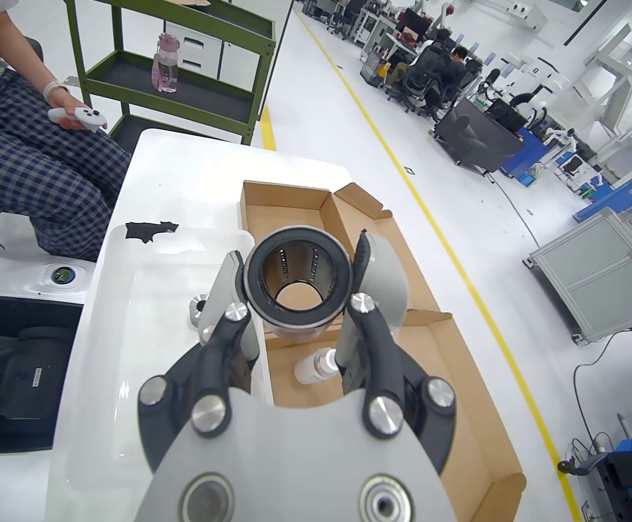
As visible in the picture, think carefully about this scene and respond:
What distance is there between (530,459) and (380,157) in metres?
2.421

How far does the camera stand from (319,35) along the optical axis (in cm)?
433.9

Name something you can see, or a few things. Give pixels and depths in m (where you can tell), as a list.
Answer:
- green shelf cart [217, 99]: 1.095 m
- small round metal nut [198, 307]
- small white bottle [313, 367]: 0.318 m
- controller [78, 118]: 0.533 m
- black-rimmed metal cylinder bearing [297, 283]

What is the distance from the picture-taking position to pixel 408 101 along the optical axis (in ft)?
12.151

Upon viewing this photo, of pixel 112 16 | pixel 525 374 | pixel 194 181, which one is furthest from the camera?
pixel 525 374

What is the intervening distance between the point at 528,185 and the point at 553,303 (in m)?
2.847

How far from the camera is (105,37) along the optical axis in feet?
5.944

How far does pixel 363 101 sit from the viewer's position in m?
3.076

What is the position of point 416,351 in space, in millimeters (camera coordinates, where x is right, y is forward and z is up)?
(212, 454, -198)

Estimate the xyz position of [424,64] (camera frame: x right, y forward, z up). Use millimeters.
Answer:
(1730, 3332, 2785)

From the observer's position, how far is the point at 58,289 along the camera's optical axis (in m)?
0.502

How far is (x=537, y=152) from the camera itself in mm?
3227

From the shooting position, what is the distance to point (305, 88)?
2604mm

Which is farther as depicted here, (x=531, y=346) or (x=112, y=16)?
(x=531, y=346)

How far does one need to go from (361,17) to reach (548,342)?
5935mm

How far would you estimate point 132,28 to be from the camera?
2024mm

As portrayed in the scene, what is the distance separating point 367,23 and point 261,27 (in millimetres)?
5087

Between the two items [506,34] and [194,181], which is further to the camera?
[506,34]
